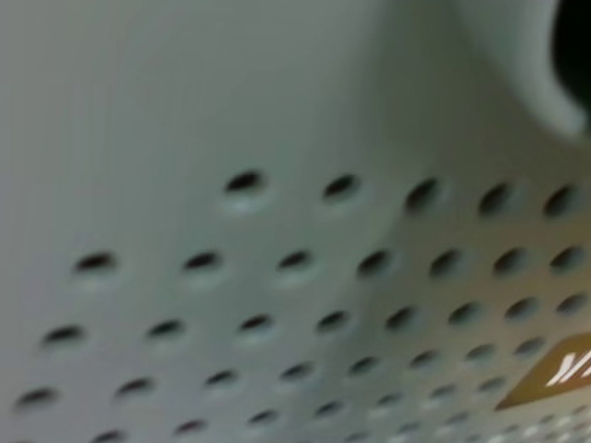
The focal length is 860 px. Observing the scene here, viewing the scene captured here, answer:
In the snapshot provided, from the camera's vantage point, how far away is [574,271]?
4.49 inches

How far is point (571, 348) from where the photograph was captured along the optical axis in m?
0.138

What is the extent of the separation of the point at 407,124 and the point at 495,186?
0.019 meters

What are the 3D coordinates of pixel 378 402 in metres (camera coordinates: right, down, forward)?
(0.012, 0.026, 0.124)

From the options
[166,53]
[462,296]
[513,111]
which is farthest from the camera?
[462,296]

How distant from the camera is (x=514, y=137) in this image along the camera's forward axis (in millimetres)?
85

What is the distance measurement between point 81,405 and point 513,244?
52 millimetres

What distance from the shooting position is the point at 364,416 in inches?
4.99

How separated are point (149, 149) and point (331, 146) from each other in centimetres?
1.7

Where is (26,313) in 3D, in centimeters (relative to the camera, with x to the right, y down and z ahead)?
(-2.3, 0.8, 7.5)

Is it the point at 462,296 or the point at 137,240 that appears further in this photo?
the point at 462,296

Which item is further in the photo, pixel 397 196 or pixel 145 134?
pixel 397 196

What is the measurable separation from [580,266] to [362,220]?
42 mm

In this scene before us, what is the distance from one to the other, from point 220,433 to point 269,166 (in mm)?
50

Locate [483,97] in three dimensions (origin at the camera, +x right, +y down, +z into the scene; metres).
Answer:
(0.017, -0.011, 0.078)

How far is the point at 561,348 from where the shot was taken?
0.447ft

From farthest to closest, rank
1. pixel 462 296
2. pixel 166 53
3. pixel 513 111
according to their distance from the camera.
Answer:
pixel 462 296, pixel 513 111, pixel 166 53

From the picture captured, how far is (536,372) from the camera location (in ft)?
0.463

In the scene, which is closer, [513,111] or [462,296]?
[513,111]

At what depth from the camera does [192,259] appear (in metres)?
0.079

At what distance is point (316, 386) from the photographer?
0.112m

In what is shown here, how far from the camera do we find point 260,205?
0.252 feet
